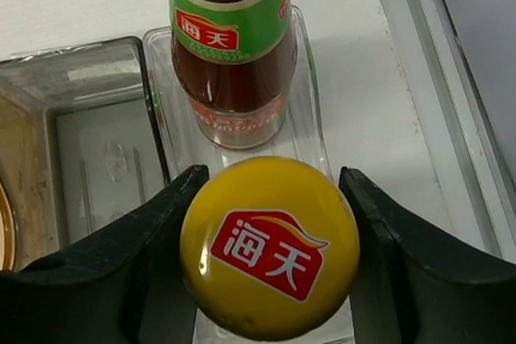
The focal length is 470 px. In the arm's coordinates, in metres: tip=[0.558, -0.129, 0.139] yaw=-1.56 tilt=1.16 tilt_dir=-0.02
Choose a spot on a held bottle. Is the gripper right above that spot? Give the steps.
Held bottle: pixel (268, 263)
Going straight down, the gripper lands at: (265, 213)
Offset right in the image ≈ -0.003 m
Offset up in the image ≈ -0.025 m
Image right, in the arm's axes = (cos(yaw), sin(yaw)) = (cos(-1.56), sin(-1.56)) = (0.011, -1.000)
Image up, in the arm's axes = (-sin(yaw), cos(yaw)) = (1.000, 0.011)
Move = offset right × image right + offset up × image up = -0.003 × (0.011, -1.000) + (-0.025) × (1.000, 0.011) = (-0.025, 0.003) m
New position = tip + move = (0.558, -0.129) + (-0.025, 0.003) = (0.533, -0.126) m
Distance to move = √((-0.025)² + 0.003²) = 0.025 m
Lined up (within 0.02 m)? 0.025 ≥ 0.02, so no
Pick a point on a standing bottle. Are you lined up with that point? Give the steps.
Standing bottle: pixel (232, 54)
Going straight down, the gripper lands at: (265, 213)
Offset right in the image ≈ -0.014 m
Offset up in the image ≈ 0.039 m
Image right, in the arm's axes = (cos(yaw), sin(yaw)) = (cos(-1.56), sin(-1.56)) = (0.011, -1.000)
Image up, in the arm's axes = (-sin(yaw), cos(yaw)) = (1.000, 0.011)
Move = offset right × image right + offset up × image up = -0.014 × (0.011, -1.000) + 0.039 × (1.000, 0.011) = (0.039, 0.014) m
New position = tip + move = (0.558, -0.129) + (0.039, 0.014) = (0.597, -0.115) m
Distance to move = √(0.039² + 0.014²) = 0.041 m
Lined up (within 0.02 m)? 0.041 ≥ 0.02, so no
